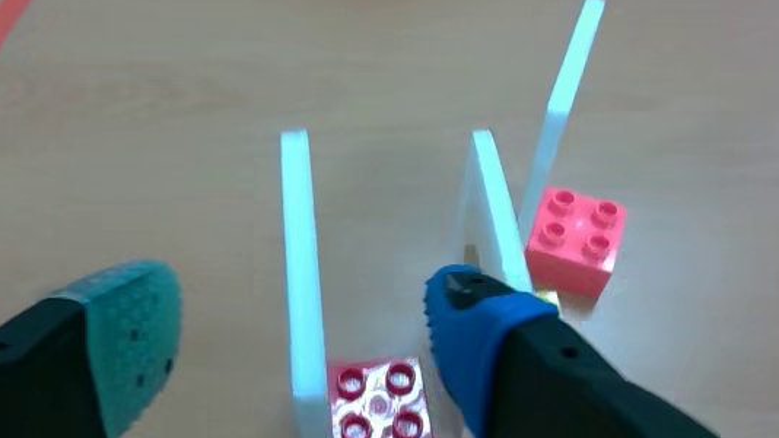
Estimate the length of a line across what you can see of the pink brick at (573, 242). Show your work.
Physical size ≈ 3.8 cm
Endpoints: (562, 289), (586, 196)
Apparent size = √((586 - 562)² + (289 - 196)²) = 96 px
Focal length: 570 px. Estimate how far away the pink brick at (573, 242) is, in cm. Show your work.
Distance = focal length × physical size / apparent size = 570 × 3.8 / 96 = 22.6 cm
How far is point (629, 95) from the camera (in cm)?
29.0
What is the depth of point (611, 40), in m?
0.31
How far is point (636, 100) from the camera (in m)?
0.29
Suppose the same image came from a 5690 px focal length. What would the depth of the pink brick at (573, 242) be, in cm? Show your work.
Distance = focal length × physical size / apparent size = 5690 × 3.8 / 96 = 225.2 cm
